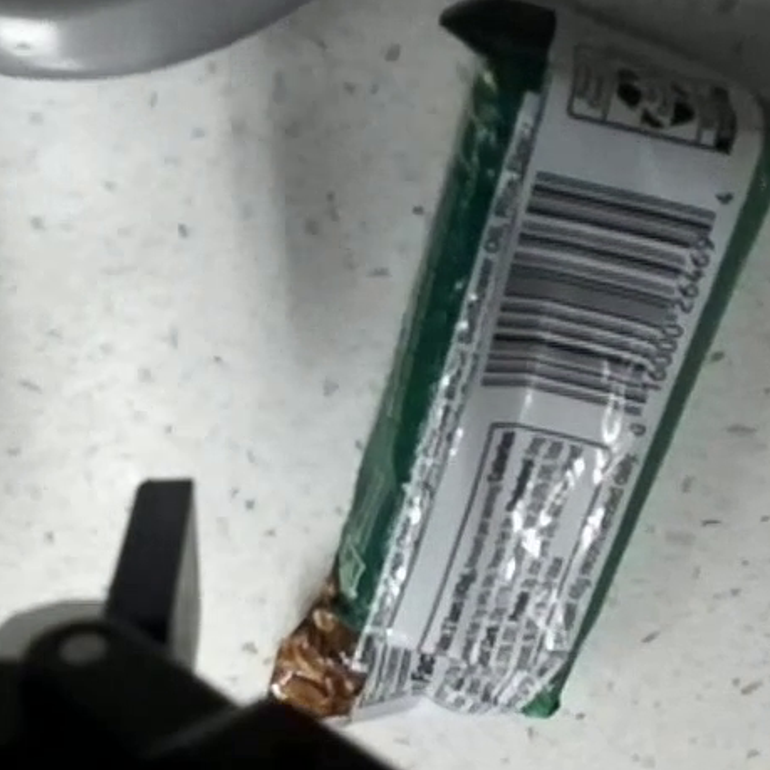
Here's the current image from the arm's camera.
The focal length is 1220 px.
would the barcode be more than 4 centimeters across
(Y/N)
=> N
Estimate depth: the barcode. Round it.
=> I'd say 17 centimeters.
